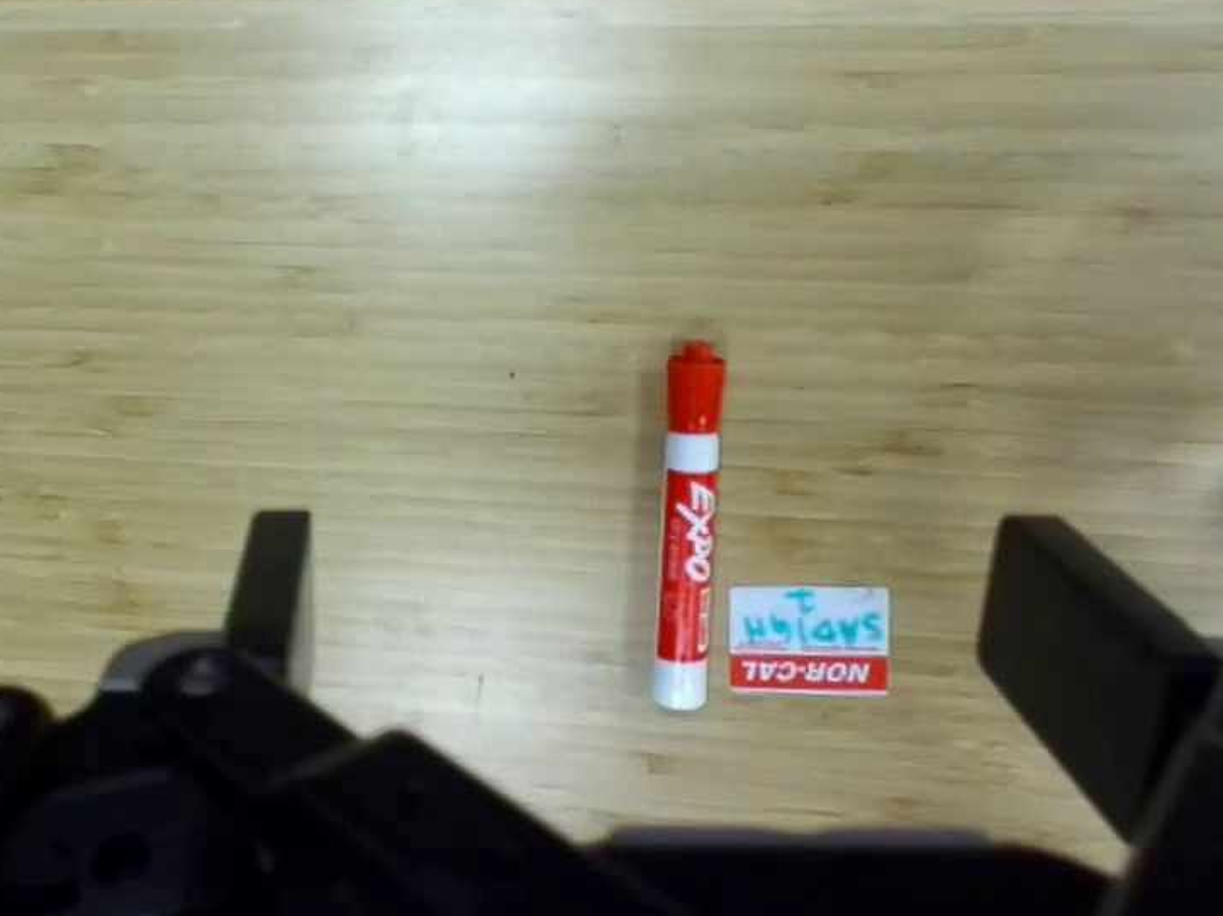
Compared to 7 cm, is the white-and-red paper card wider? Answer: Nope
